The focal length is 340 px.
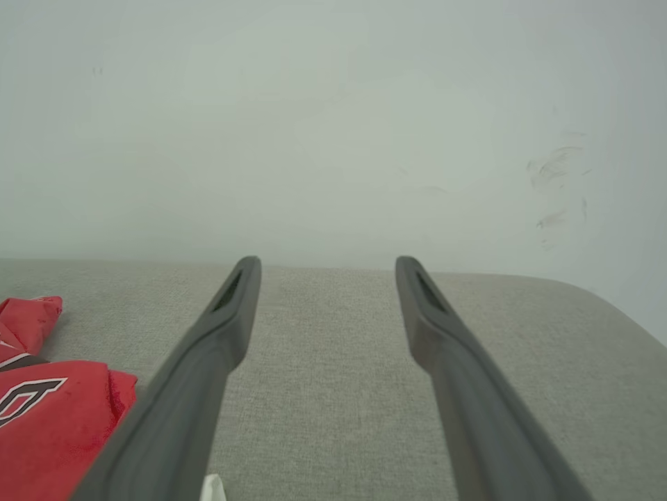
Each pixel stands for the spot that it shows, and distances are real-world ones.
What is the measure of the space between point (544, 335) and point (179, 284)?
15.64 inches

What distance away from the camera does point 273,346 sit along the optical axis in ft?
0.974

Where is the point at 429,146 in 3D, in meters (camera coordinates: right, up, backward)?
(0.155, 0.169, -0.550)

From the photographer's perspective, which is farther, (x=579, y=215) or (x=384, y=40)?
(x=579, y=215)

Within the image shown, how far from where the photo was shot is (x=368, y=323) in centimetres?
33.5

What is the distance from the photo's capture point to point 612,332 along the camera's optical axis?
13.81 inches

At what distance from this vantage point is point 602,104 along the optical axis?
515mm

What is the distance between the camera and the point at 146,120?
54.7 centimetres

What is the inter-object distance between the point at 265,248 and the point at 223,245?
0.080 metres

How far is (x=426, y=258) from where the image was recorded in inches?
24.79

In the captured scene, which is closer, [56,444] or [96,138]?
[56,444]

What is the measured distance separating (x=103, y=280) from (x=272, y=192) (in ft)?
0.957

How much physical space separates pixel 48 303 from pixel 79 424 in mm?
156

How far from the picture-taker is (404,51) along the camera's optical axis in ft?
1.626

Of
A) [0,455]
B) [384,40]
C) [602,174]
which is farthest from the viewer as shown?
[602,174]

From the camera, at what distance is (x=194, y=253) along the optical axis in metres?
0.644

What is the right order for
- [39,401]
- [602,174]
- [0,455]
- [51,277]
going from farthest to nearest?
[602,174] > [51,277] > [39,401] > [0,455]

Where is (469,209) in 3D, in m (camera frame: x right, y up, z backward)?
(0.235, 0.071, -0.591)

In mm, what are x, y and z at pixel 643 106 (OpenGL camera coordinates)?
(480, 223, -513)

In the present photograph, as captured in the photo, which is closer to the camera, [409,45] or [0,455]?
[0,455]

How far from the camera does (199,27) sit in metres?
0.490

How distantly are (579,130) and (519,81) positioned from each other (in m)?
0.130

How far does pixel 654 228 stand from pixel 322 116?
0.614m
